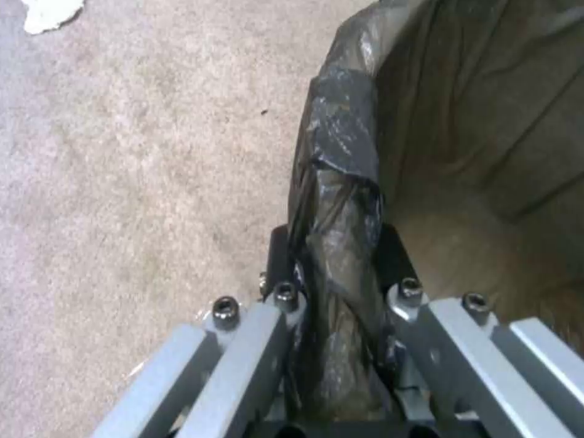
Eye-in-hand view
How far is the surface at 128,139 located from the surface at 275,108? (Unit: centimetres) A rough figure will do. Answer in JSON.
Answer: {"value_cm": 19}
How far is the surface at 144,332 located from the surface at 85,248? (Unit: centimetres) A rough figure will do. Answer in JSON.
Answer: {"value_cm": 10}
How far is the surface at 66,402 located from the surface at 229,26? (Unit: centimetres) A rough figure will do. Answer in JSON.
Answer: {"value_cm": 41}
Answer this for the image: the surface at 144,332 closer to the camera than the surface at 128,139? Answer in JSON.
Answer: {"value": true}
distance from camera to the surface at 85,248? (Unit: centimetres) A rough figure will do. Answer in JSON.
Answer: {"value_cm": 32}
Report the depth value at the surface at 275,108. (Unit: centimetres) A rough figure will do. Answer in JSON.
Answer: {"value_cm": 40}
